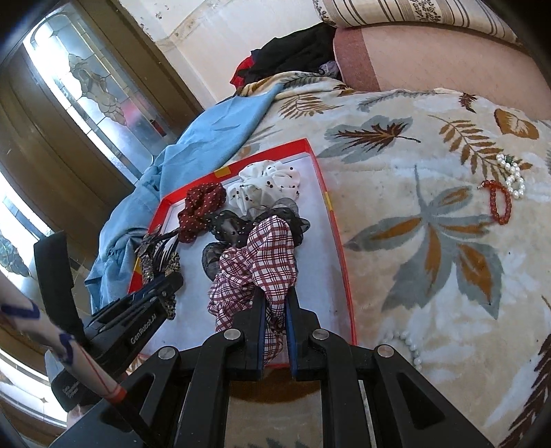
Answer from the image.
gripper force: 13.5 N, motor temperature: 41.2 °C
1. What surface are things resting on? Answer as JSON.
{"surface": "bed with a leaf-patterned sheet"}
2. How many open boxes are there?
Just one
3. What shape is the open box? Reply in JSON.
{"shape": "rectangular"}
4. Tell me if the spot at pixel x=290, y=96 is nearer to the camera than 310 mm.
No.
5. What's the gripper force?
The gripper force is 13.5 N.
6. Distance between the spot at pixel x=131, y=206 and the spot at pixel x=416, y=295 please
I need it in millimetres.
474 mm.
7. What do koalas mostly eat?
Eucalyptus leaves
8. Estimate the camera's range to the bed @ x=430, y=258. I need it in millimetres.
139 mm.
